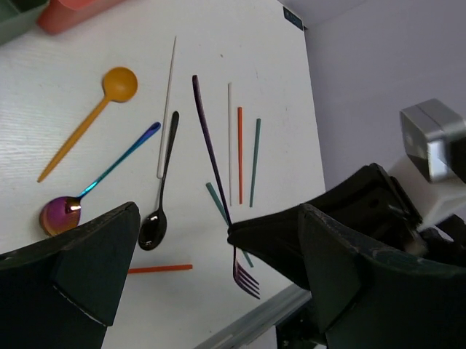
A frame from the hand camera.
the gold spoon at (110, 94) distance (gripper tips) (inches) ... 11.1
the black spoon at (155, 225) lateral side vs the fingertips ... left
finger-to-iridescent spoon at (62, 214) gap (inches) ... 8.4
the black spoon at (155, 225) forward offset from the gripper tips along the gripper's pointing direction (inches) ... 4.4
